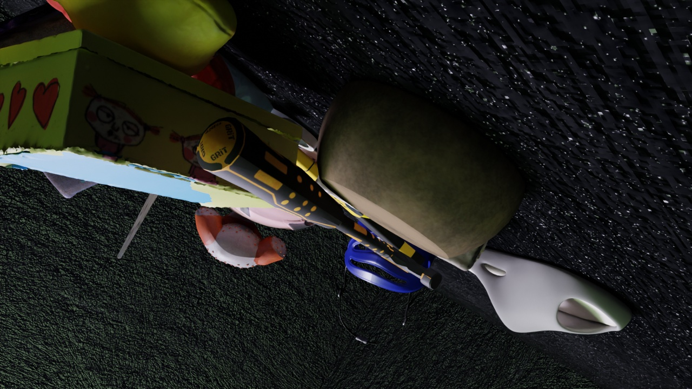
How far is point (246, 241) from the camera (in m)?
0.82
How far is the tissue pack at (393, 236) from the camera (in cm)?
52.1
